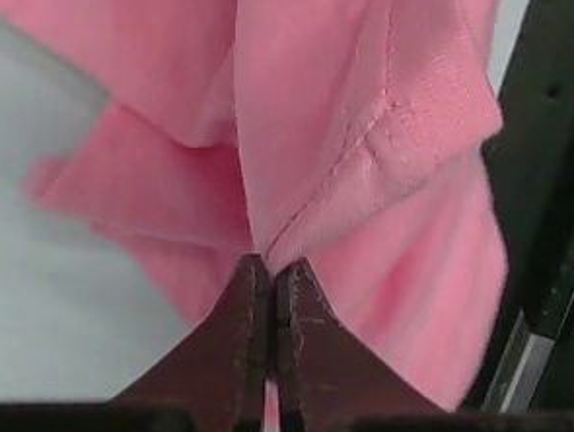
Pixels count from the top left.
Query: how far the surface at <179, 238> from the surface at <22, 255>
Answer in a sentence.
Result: In the real scene, the surface at <179, 238> and the surface at <22, 255> are separated by 7.5 centimetres, point to point.
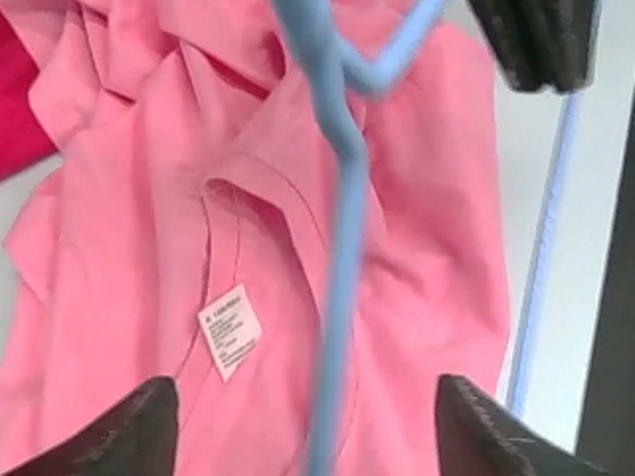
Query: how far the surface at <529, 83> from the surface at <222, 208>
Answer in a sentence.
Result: In the real scene, the surface at <529, 83> and the surface at <222, 208> are separated by 23.9 centimetres, point to point.
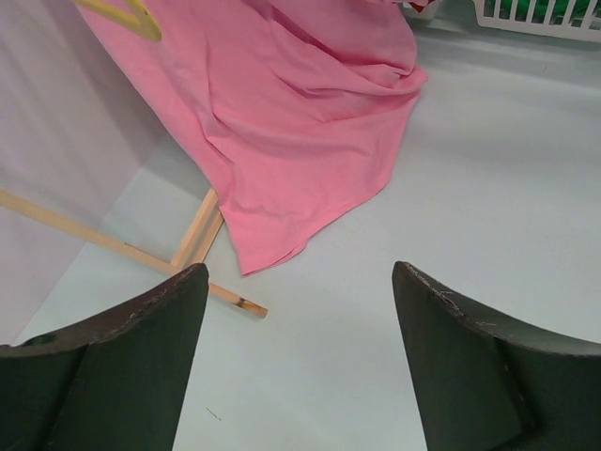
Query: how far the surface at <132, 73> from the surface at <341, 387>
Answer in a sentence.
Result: In the real scene, the surface at <132, 73> and the surface at <341, 387> are separated by 46.2 centimetres, point to point.
